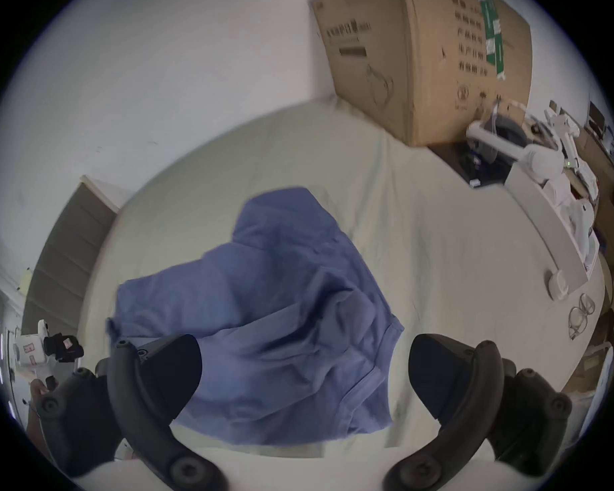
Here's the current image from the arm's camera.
> how far apart the spot at (x=283, y=87) and the spot at (x=222, y=254)
[centimetres] Just the number.
80.0
> What is the distance between the spot at (x=175, y=169) and the spot at (x=331, y=118), measured point to point in centimetres? Just the number.
70.1
> Estimate depth: the spot at (x=378, y=189). [centimetres] Just the number.
32.0
> What's the range from the camera to the spot at (x=175, y=169) in centimetres? Just the number.
68.9
